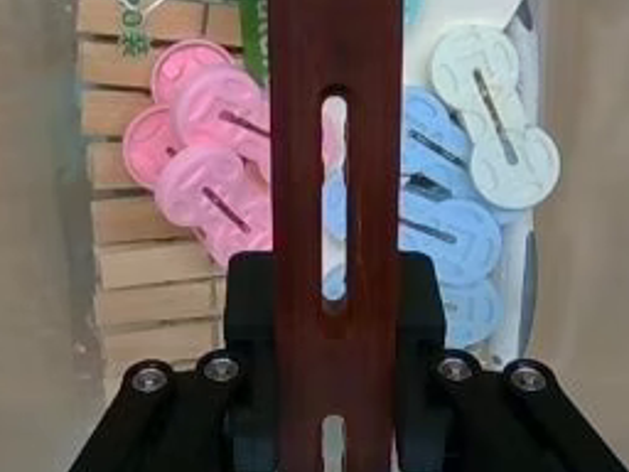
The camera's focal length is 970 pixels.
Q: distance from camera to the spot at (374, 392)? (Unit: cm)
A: Around 15.9 centimeters
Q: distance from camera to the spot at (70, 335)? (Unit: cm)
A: Around 34.9 centimeters
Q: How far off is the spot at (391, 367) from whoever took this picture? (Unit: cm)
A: Around 15.8 centimeters
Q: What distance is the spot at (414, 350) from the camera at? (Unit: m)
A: Around 0.158 meters
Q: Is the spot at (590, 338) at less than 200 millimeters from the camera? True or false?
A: False
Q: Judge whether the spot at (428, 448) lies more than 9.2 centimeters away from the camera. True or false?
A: True
